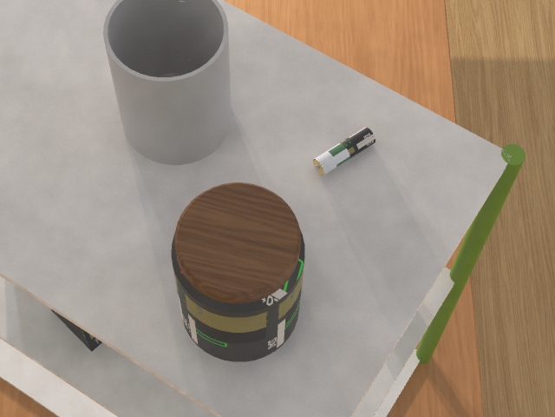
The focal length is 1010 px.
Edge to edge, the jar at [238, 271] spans 0.080 m.
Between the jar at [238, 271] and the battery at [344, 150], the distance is 0.195 m.
